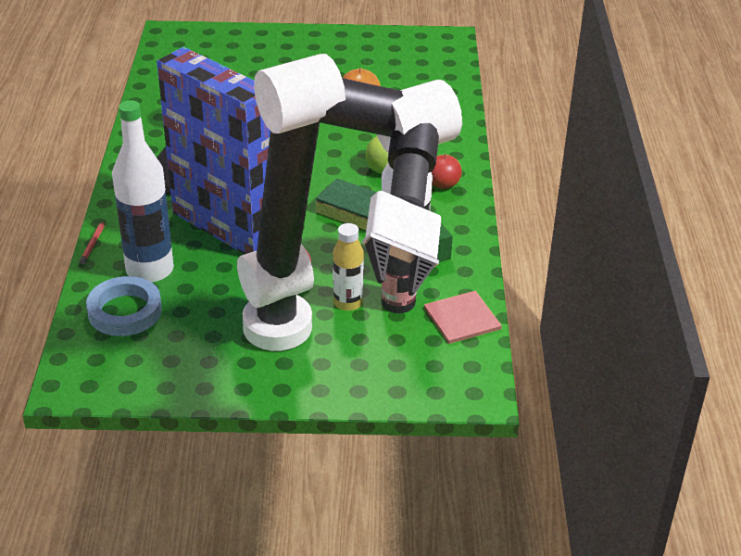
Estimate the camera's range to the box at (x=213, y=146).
Roughly 1.94 m.

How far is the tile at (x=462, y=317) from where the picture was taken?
Roughly 1.91 m.

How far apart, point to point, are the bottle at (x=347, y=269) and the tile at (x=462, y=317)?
Roughly 0.19 m.

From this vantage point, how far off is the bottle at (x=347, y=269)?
Roughly 1.87 m.

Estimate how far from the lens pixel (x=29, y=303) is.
Roughly 3.24 m.

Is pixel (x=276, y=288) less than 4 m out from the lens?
Yes.

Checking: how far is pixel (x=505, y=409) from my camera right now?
Roughly 1.77 m.

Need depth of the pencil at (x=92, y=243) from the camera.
Roughly 2.03 m.

